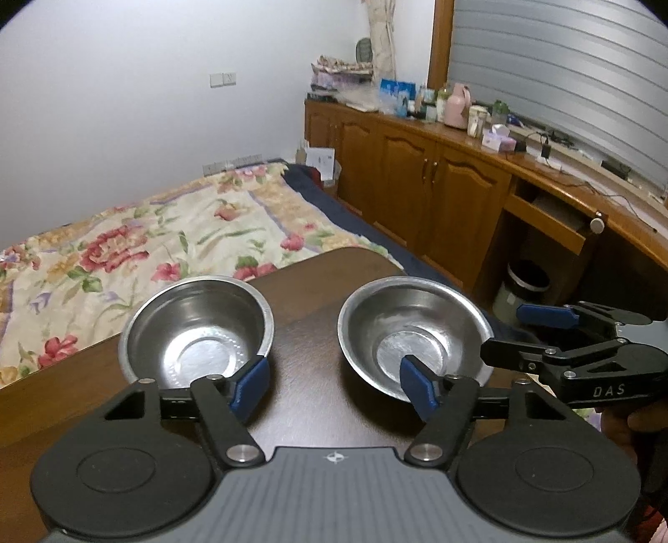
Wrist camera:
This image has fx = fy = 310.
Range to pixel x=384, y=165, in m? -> That's 1.541 m.
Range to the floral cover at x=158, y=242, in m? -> That's 0.860 m.
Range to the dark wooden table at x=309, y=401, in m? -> That's 0.237 m.
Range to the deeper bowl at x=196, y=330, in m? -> That's 0.267 m.
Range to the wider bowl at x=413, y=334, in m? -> That's 0.289 m.
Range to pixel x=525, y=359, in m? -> That's 0.163 m.
